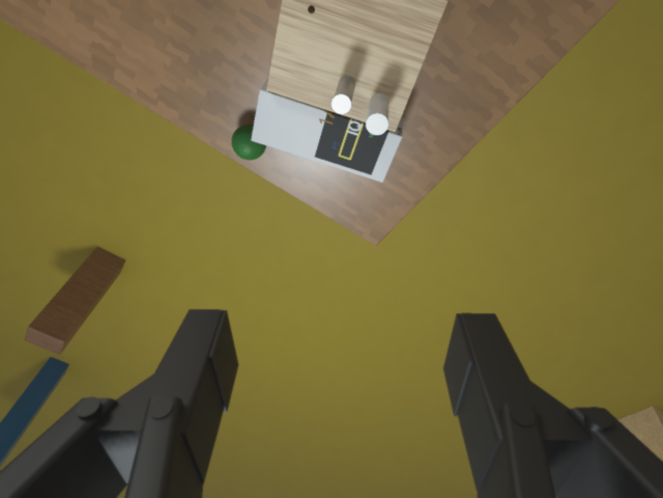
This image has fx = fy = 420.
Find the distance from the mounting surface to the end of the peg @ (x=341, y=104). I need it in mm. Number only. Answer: 52
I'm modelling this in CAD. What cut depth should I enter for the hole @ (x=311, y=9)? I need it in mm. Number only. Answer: 13
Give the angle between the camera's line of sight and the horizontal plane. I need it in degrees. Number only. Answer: 50
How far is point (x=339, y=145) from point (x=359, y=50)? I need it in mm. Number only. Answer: 104
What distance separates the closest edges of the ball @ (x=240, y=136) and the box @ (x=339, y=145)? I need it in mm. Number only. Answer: 6
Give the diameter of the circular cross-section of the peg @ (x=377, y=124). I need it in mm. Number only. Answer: 20
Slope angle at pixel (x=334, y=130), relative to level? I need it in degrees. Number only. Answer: 0
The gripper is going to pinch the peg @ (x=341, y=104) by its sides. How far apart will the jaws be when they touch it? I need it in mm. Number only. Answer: 17
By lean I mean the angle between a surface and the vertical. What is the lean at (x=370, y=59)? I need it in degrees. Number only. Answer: 90
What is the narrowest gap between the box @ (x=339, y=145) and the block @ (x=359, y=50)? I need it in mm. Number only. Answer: 5
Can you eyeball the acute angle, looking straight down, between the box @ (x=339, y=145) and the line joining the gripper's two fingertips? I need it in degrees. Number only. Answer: 16
